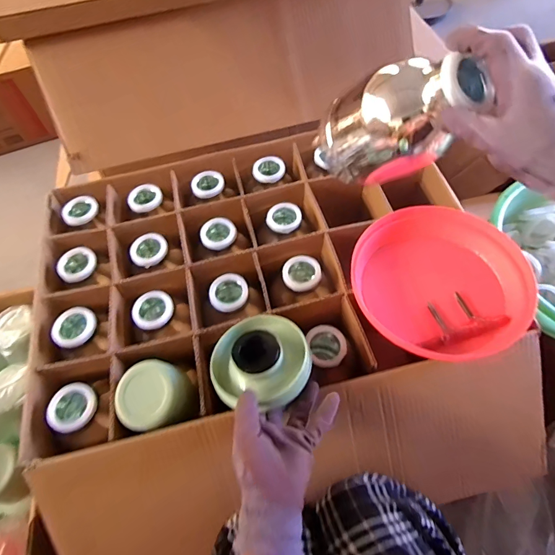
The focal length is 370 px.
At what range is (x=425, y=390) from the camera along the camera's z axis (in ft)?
1.62

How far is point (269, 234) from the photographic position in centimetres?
65.4

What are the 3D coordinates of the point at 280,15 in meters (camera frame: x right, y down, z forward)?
(0.005, -0.454, 0.649)

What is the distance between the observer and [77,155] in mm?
676

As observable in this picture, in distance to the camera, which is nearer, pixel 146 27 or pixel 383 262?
pixel 383 262

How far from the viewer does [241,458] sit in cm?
35.7

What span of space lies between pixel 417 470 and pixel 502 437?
5.17 inches

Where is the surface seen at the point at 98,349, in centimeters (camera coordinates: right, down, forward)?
(-26.9, 10.8, 56.2)

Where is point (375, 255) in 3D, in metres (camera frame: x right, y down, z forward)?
(0.139, -0.031, 0.531)

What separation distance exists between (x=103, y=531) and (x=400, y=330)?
20.12 inches

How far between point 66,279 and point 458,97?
58.3 cm

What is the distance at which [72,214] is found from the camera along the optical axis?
2.153 ft

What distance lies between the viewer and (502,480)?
544mm

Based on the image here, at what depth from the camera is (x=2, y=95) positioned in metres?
1.33

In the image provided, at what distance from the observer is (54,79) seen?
63.5 centimetres

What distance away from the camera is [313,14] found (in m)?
0.66

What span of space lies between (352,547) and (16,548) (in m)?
0.49

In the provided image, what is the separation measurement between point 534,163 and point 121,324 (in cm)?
53.9

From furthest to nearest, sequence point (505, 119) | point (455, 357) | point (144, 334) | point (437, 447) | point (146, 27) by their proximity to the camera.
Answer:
point (146, 27)
point (144, 334)
point (437, 447)
point (455, 357)
point (505, 119)

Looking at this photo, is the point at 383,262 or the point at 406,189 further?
the point at 406,189

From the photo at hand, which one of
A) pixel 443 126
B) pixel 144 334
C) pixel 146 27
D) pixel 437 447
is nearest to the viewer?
pixel 443 126

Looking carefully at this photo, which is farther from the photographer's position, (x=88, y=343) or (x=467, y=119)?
(x=88, y=343)

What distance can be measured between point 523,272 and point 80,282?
0.67m
